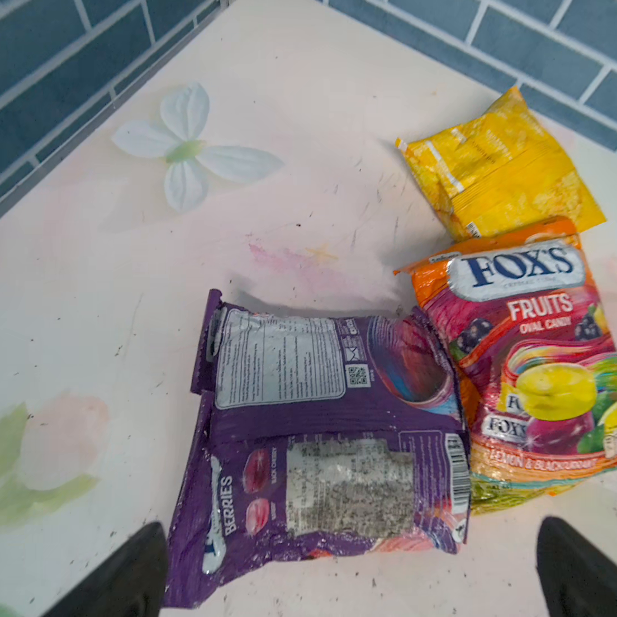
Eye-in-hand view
1. Pushing the yellow packet at (497, 166) in a straight line until it touches the purple packet at (321, 417): which way does the yellow packet at (497, 166) travel in the camera's view, left or right?
Left
2. A helper must lay a rope straight from the camera to one object. Which requires the longest rope, the purple packet at (321, 417) or the yellow packet at (497, 166)?
The yellow packet
3. As the camera sees it, on which side, right or left, is the purple packet at (321, 417) free to be touched without a sideways swipe also catching the yellow packet at (497, 166)?
Left
4. Comparing closeness to the camera, which of these claims is accurate: the purple packet at (321, 417) is nearer or the yellow packet at (497, 166) is nearer?
The purple packet is nearer
